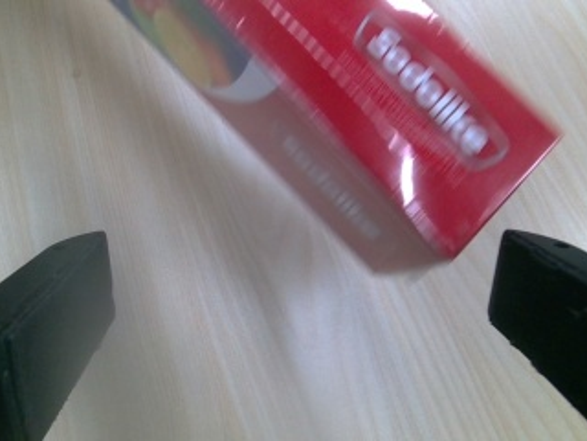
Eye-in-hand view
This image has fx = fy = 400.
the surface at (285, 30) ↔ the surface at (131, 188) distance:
15.1 centimetres
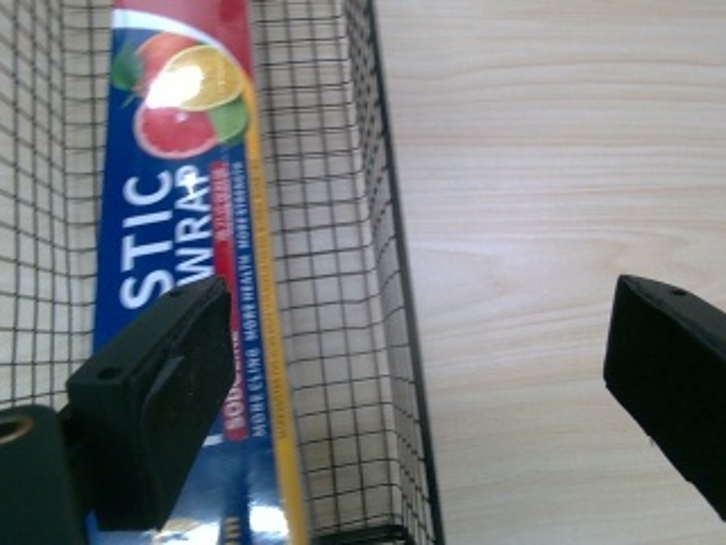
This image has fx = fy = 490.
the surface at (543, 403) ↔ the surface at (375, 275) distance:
10.8 centimetres
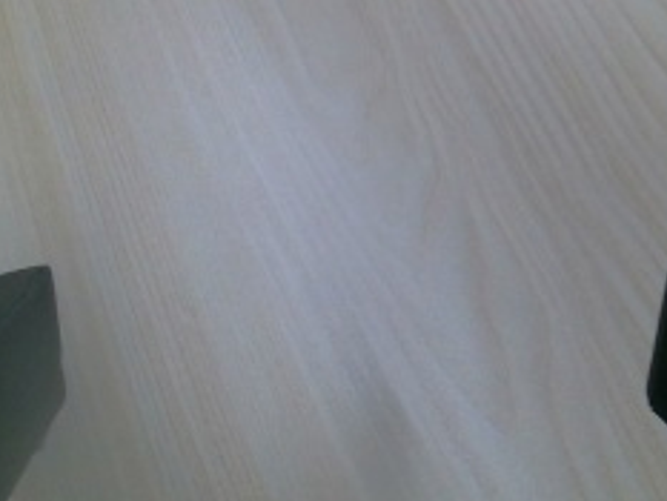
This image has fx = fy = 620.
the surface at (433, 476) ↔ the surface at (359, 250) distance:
7.1 centimetres
